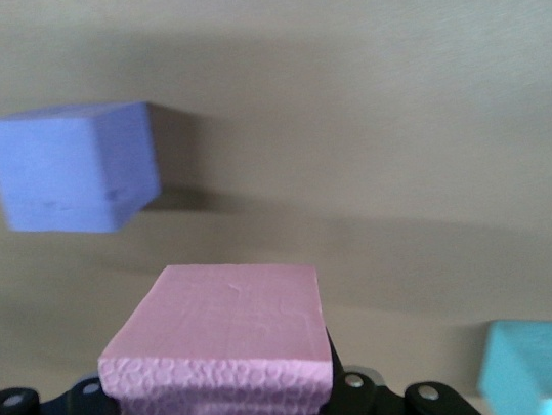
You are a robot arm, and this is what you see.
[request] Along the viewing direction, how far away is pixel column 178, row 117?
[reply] 23.7 centimetres.
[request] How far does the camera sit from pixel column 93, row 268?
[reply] 28.8 centimetres.
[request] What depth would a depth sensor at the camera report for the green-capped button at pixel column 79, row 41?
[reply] I don't see any green-capped button in this image.
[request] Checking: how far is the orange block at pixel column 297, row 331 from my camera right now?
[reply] I can't find the orange block in this picture.
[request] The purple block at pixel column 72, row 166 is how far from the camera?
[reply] 19.1 centimetres.
